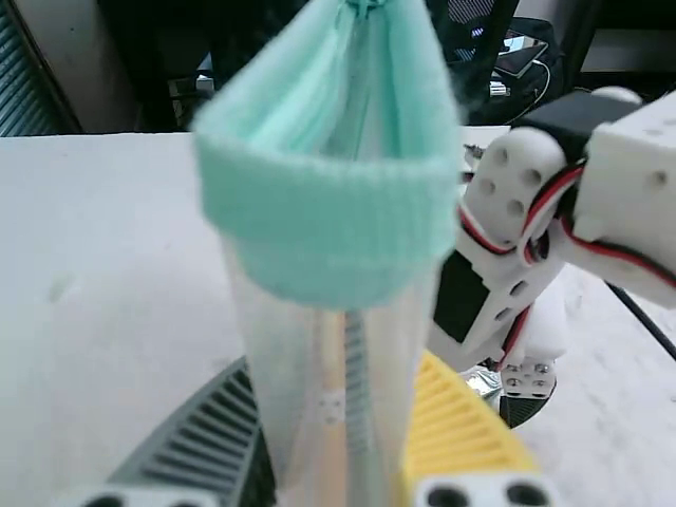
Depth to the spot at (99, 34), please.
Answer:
118.1 cm
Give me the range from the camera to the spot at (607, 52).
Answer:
171.2 cm
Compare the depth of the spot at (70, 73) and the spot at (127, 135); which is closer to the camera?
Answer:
the spot at (127, 135)
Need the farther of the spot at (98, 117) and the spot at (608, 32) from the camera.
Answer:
the spot at (608, 32)
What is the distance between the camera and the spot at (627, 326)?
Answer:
31.7 cm
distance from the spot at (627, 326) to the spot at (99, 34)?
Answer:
130.6 cm
